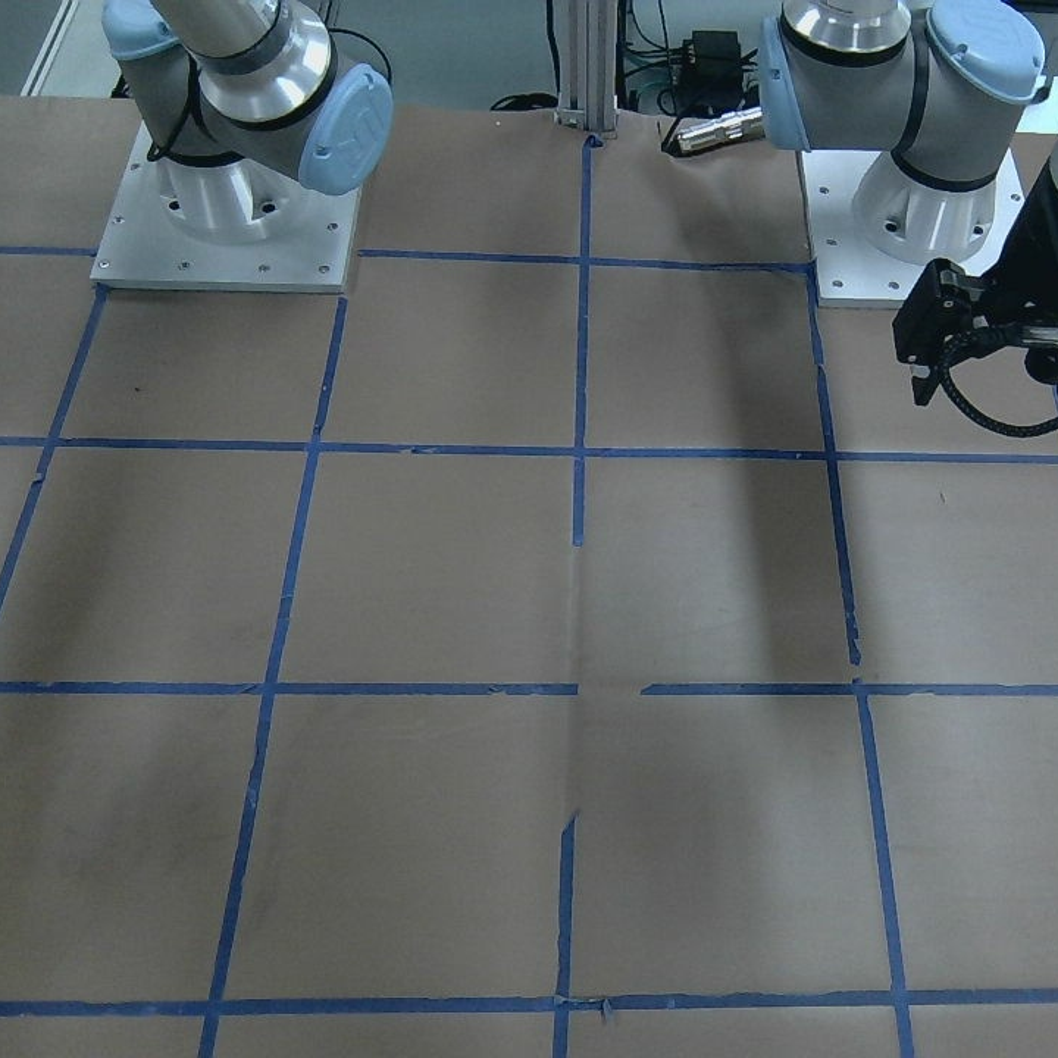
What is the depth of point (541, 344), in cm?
103.1
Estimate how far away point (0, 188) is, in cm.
110.1
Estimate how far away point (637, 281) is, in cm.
108.4
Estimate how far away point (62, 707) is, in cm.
82.6
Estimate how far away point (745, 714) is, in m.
0.847
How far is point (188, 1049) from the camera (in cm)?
71.0
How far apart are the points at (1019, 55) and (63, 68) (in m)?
2.173
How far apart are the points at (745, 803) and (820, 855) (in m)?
0.069
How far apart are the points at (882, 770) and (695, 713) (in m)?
0.158
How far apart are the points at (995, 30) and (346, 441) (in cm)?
70.9
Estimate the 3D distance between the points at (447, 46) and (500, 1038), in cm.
218.8
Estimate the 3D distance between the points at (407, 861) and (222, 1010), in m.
0.156
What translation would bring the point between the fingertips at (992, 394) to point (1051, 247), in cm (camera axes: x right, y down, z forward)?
-1.7, -5.1, -13.9
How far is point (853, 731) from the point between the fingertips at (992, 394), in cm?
32.9
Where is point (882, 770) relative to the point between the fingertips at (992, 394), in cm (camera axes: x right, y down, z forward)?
-2.5, 27.8, 19.8
